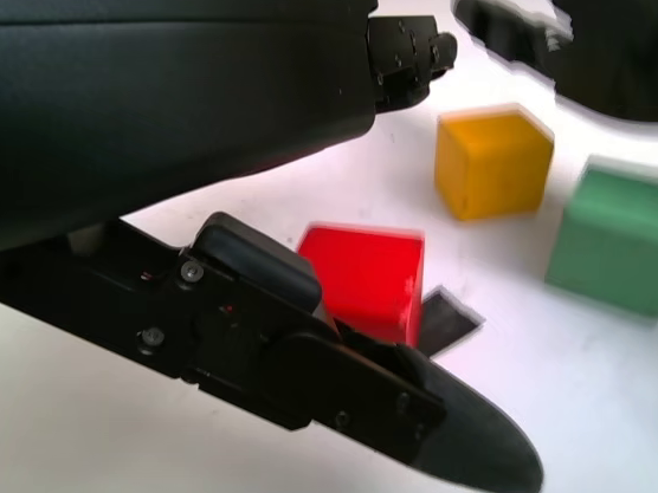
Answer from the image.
31 centimetres — is the spot at pixel [656, 215] closer than that to the camera?
1: Yes
2: No

1

The spot at pixel [186, 220] is it farther from camera than the spot at pixel [212, 455]?
1: No
2: Yes

2

Distance, the spot at pixel [536, 325] to the spot at pixel [186, 220]?
1: 28.1 centimetres
2: 19.1 centimetres
3: 12.9 centimetres

2

Between the spot at pixel [656, 215] and the spot at pixel [88, 469], what's the distance?
1: 24.2 centimetres
2: 12.8 centimetres

1

Pick the nearer of the spot at pixel [537, 212] and the spot at pixel [88, 469].
1: the spot at pixel [537, 212]
2: the spot at pixel [88, 469]

2

